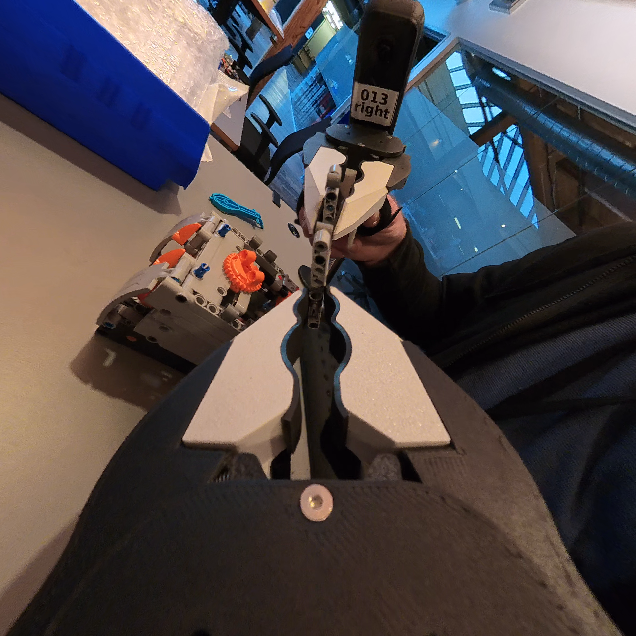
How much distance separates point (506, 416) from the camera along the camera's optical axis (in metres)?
0.30

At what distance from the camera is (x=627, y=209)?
8.473 ft

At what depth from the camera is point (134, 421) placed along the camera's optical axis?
18.0 centimetres

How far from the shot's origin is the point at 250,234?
1.325 feet

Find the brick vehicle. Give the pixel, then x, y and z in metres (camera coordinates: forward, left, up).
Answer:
(192, 285), at (0.148, 0.069, 0.018)

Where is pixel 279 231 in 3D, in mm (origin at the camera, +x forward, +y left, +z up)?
(487, 70, 158)

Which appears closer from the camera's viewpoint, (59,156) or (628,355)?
(59,156)

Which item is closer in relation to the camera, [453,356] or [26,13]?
[26,13]

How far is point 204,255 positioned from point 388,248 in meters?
0.22

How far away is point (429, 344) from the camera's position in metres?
0.45

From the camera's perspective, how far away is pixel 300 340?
10.8 centimetres

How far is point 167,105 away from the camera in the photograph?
0.22 m

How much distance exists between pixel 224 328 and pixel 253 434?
0.10m

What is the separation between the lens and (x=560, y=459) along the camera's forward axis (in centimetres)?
25.9

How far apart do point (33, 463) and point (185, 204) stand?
281 millimetres

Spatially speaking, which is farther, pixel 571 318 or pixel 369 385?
pixel 571 318

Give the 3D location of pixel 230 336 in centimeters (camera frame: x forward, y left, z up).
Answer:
(16.4, 5.4, -1.1)

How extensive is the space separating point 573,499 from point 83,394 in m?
0.40
